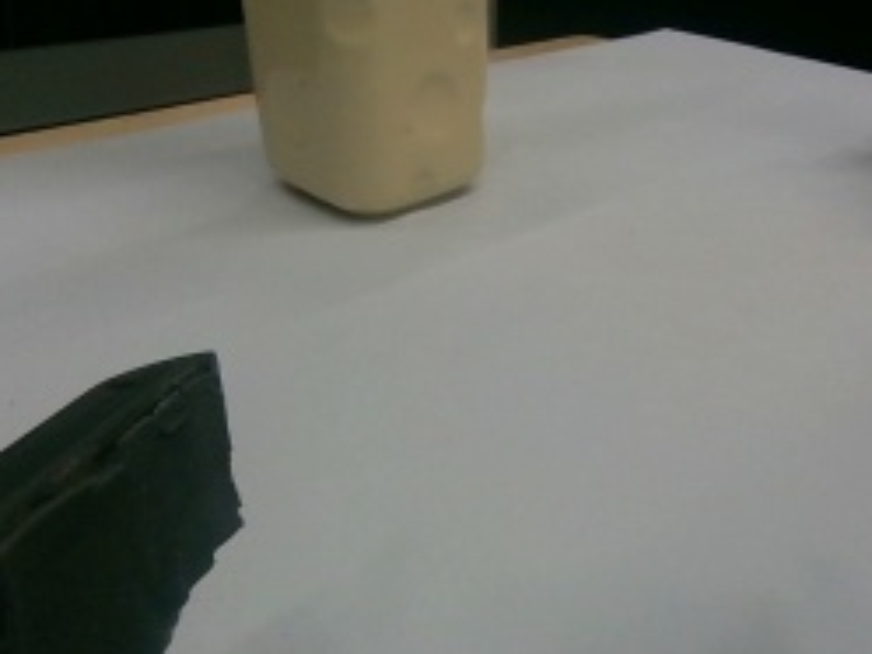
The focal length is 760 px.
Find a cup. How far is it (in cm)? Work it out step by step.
Pixel: (365, 71)
Endpoints: (253, 76), (485, 76)
Size in pixels = 485 - 253 = 232 px
Actual size: about 10.0 cm
Depth = focal length * actual size / size in pixels = 760 * 10.0 / 232 = 32.8 cm
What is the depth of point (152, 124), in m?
0.444
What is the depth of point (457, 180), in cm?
35.5
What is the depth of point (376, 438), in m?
0.217
